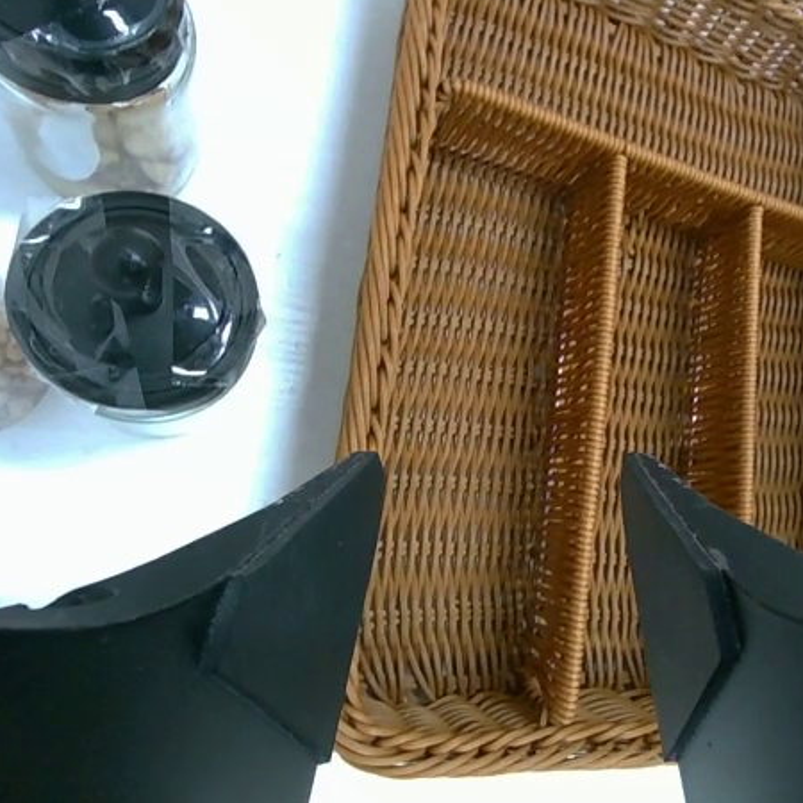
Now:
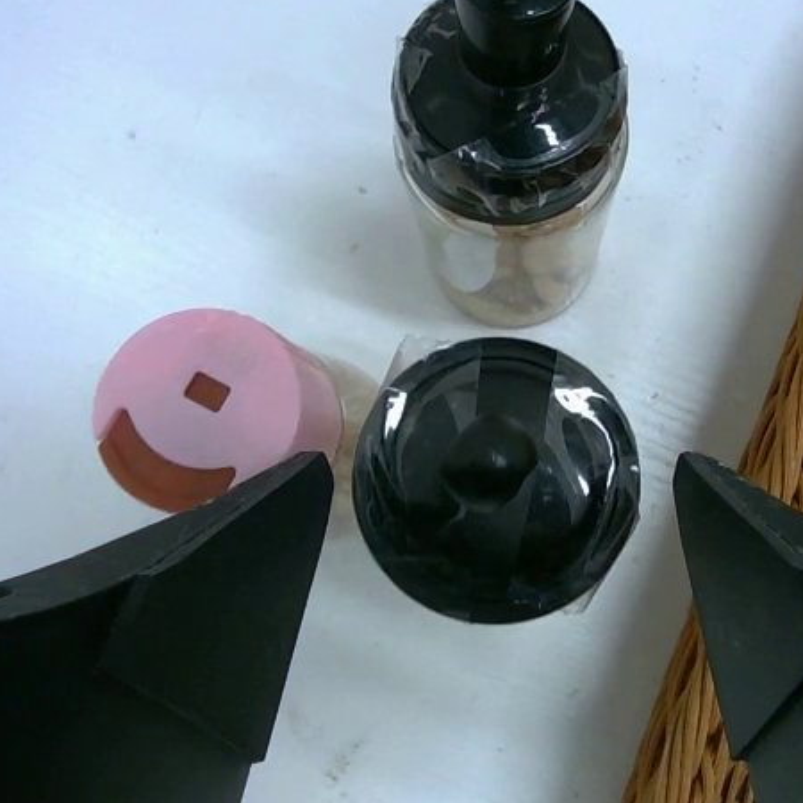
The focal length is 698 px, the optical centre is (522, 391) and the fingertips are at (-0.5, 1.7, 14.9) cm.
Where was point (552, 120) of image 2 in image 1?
[117, 7]
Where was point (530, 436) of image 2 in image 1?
[156, 242]
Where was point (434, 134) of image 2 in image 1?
[3, 19]
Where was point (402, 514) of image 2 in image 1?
[65, 341]
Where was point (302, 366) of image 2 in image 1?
out of view
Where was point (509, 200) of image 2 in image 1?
[95, 79]
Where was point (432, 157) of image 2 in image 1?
[7, 40]
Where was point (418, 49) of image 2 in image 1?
out of view
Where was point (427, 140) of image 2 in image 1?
out of view
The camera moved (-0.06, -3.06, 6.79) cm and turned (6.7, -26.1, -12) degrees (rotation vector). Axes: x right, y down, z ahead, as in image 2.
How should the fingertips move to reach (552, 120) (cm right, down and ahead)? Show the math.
Match in image 1: (117, 7)
Lens distortion: too large to triangulate
Estimated depth ≈ 15.9 cm
Right of the camera = (x - centre x) · depth / focal length = (552 - 522) · 15.9 / 698 = 0.7 cm
Down from the camera = (y - centre y) · depth / focal length = (120 - 391) · 15.9 / 698 = -6.2 cm
Offset = (right, down, depth) - fingertips = (0.7, -6.2, 15.9) - (-0.5, 1.7, 14.9) = (1.2, -7.9, 1.0) cm
Between the fingers? no
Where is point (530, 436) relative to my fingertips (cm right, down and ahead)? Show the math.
Match in image 1: (156, 242)
Lens distortion: small
Without the rotation = (156, 242) rotated by (-6.7, 26.1, 12) degrees = (529, 305)
Disparity in y = 305 - 436 = -131 px
Pixels from centre = 305 - 391 = -86 px
Depth = (focal length · move down - pixels from centre · move ahead) / disparity = (698 · (-3.06) - (-86) · 6.79) / (-131) = (-2135.88 - (-583.94)) / (-131) = -1551.94 / (-131) = 11.8 cm
Right of the camera = (x - centre x) · depth / focal length = (530 - 522) · 11.8 / 698 = 0.1 cm
Down from the camera = (y - centre y) · depth / focal length = (436 - 391) · 11.8 / 698 = 0.8 cm
Offset = (right, down, depth) - fingertips = (0.1, 0.8, 11.8) - (-0.5, 1.7, 14.9) = (0.6, -0.9, -3.1) cm
Between the fingers? no
